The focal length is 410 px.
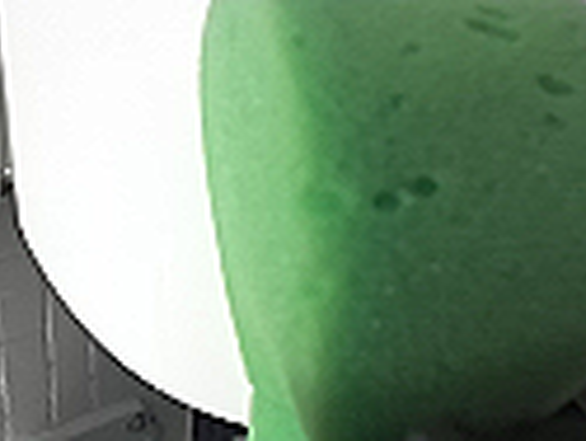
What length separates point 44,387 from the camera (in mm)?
839

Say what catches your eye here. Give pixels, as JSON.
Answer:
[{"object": "sponge", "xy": [447, 222]}]

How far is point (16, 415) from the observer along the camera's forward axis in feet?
2.667

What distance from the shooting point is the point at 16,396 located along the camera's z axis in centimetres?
80.2

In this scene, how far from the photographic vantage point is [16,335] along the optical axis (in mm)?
768

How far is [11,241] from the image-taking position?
717mm

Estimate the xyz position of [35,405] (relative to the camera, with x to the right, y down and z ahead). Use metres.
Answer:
(-0.514, 0.371, 0.836)

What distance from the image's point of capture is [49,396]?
0.853 m

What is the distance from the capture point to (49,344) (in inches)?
32.29

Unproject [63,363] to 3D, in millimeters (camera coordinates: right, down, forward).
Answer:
(-469, 293, 855)

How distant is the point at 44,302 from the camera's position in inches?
31.09
